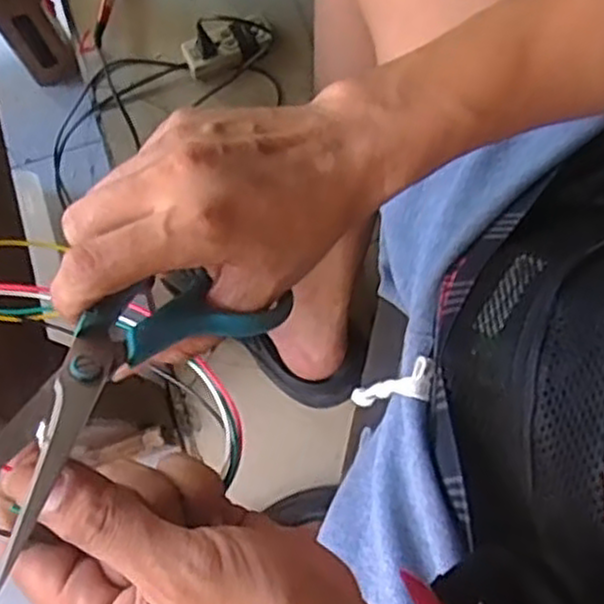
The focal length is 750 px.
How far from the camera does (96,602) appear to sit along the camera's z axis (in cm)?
24.6

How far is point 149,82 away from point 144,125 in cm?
6.2

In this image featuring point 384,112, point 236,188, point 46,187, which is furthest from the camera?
point 46,187

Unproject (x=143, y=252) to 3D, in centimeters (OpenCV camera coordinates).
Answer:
(-5.8, -1.8, 26.9)

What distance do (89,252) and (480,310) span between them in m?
0.218

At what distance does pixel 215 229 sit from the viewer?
276 millimetres

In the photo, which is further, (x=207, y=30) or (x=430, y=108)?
(x=207, y=30)

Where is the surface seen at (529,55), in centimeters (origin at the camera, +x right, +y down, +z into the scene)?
(10.1, -11.0, 33.3)

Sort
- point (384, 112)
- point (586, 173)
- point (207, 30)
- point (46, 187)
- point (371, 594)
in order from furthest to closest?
point (46, 187) > point (207, 30) > point (586, 173) > point (371, 594) > point (384, 112)

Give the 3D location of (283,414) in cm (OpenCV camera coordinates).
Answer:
(-2.1, 11.4, 79.0)

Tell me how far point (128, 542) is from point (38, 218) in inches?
32.34

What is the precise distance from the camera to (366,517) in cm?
45.4

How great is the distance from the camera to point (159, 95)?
2.901 ft

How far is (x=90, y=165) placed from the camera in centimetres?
103.9

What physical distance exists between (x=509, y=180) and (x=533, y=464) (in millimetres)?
171

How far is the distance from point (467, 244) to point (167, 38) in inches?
25.02

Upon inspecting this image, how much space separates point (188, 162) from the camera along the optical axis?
0.278 metres

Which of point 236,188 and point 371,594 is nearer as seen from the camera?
point 236,188

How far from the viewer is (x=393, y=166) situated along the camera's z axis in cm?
31.8

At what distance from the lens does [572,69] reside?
0.338m

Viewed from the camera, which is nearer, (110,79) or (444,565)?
(444,565)

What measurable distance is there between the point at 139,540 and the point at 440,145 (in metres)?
0.201

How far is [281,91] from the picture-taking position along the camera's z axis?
0.885 m
